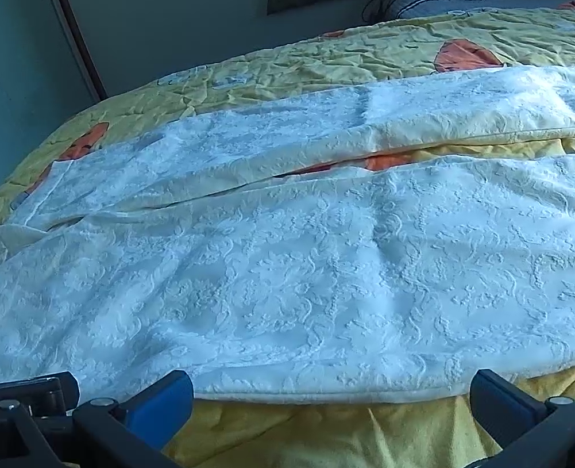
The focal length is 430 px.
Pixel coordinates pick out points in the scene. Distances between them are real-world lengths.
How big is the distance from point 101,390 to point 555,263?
0.847 ft

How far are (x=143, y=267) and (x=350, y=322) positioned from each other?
0.159 m

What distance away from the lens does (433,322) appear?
194 millimetres

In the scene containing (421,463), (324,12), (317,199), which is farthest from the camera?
(324,12)

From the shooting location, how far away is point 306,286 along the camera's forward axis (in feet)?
0.787

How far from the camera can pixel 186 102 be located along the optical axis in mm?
618

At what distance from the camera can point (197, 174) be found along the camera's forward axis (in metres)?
0.350

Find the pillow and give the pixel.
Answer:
[482,4]

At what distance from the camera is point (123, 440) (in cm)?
7.2

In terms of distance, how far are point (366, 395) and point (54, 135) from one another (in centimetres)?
81.8

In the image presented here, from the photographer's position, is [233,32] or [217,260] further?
[233,32]

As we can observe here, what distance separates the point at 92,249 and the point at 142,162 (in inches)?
5.85

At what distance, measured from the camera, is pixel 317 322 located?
0.709ft

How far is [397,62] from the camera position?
524mm

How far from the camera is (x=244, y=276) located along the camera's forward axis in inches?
10.20

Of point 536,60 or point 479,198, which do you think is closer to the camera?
point 479,198

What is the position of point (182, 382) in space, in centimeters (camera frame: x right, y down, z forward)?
(-3.4, 4.6, 12.8)

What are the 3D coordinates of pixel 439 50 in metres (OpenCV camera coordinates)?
(0.204, -0.260, 0.535)
